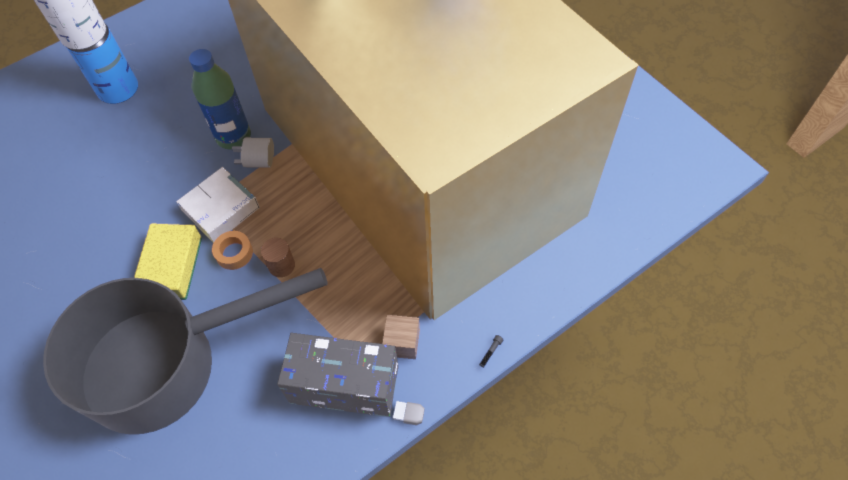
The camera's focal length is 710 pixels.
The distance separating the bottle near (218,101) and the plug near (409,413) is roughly 50.1cm.
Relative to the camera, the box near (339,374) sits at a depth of 81.9cm.
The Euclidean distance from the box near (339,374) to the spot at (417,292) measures 15.4cm.
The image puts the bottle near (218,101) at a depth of 98.7cm.
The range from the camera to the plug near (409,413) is 85.7cm.
